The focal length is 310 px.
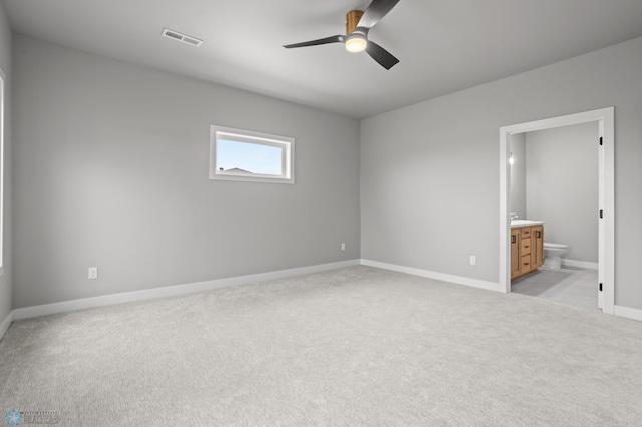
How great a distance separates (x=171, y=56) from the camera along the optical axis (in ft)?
11.0

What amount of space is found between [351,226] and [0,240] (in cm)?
453

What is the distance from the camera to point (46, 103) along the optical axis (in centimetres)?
307

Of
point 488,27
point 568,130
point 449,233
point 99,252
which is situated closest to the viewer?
point 488,27

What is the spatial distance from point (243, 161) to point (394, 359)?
11.0 feet

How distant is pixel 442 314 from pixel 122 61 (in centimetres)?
439

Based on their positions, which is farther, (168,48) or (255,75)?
(255,75)

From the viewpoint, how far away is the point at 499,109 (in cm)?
400

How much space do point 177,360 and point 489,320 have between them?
2723 millimetres

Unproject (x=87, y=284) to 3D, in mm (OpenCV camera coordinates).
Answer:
(-2465, 748, 3271)

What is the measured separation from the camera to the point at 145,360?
217cm

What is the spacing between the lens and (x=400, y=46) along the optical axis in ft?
10.3

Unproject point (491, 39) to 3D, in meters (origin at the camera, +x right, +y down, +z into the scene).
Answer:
(1.65, -1.69, 3.00)

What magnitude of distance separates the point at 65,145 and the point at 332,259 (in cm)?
392

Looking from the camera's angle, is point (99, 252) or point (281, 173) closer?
point (99, 252)

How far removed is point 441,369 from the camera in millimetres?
2047

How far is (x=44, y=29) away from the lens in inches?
112

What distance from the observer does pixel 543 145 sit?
20.5 ft

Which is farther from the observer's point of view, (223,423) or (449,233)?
(449,233)

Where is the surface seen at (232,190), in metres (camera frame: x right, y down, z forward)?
(-1.23, -0.31, 4.29)

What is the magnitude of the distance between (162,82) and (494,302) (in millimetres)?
4659

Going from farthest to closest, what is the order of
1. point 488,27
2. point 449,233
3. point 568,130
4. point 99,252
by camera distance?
point 568,130
point 449,233
point 99,252
point 488,27

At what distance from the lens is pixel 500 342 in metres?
2.46
